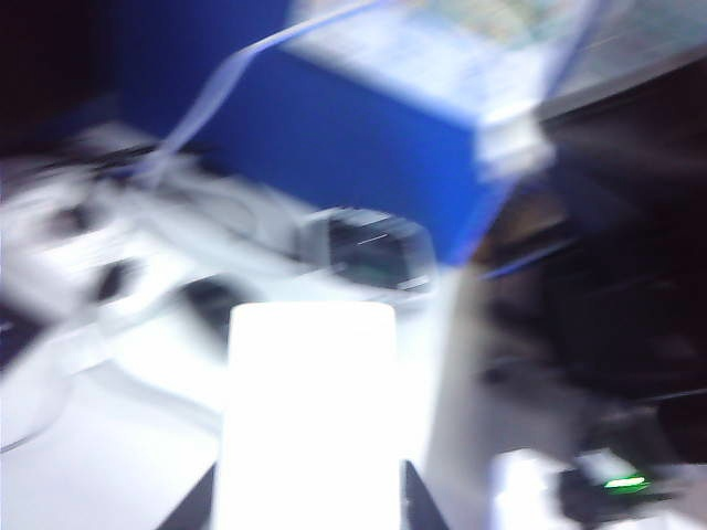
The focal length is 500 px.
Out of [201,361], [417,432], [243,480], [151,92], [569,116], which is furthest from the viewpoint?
[151,92]

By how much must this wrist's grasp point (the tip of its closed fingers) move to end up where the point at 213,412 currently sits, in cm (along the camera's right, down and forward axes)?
(-12.4, 9.3, 35.6)

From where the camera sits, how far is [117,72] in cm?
76.6

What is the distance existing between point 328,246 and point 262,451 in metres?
0.602

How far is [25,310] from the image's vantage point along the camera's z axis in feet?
1.491

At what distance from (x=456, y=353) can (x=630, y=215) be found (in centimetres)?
168.2

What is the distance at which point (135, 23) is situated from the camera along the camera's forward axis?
711mm

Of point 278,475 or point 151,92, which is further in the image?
point 151,92

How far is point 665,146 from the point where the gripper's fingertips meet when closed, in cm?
12.5

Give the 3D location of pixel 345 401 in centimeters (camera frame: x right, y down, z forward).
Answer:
(-0.3, 2.3, 8.4)

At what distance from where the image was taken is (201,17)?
678 millimetres

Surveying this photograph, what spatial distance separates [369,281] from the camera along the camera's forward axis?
66.1cm

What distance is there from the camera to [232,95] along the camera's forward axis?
0.733 m

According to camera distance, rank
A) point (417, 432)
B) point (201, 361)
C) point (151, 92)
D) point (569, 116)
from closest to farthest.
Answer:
point (569, 116) < point (201, 361) < point (417, 432) < point (151, 92)

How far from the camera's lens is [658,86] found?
14.7 cm

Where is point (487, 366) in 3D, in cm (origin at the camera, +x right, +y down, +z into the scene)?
(44.3, 35.5, 178.4)

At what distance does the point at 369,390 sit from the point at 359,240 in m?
0.622

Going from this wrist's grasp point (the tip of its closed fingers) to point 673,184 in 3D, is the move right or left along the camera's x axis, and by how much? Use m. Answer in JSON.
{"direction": "right", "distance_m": 0.095}

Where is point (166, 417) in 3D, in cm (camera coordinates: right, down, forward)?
(-17.0, 13.1, 43.4)

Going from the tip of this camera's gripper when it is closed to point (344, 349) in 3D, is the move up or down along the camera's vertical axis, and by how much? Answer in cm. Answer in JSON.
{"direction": "up", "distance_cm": 2.3}

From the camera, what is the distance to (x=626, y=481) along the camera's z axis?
48.2 cm

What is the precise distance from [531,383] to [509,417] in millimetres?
202

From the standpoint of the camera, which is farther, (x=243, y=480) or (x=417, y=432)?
(x=417, y=432)

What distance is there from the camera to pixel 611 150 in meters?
0.129

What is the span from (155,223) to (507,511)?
1.664 feet

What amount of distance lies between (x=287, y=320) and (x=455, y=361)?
68.01 inches

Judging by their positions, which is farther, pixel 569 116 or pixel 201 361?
pixel 201 361
